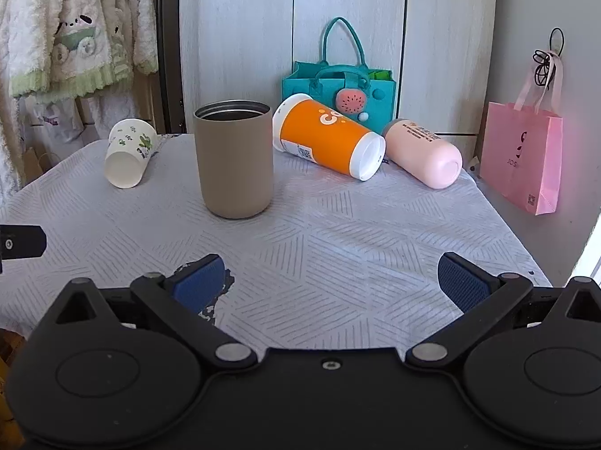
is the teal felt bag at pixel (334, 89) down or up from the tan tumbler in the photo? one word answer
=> up
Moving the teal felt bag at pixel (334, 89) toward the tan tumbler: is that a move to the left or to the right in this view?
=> left
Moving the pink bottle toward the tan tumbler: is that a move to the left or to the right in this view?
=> left
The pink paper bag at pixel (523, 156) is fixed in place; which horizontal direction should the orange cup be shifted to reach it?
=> right
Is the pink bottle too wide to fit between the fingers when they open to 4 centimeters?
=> Yes.
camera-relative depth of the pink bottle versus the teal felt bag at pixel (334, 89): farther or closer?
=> closer
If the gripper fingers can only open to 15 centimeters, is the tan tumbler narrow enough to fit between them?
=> Yes.
